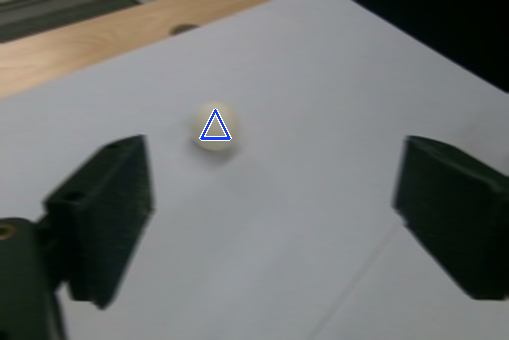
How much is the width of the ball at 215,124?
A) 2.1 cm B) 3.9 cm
B)
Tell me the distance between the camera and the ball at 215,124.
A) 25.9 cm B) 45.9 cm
A)
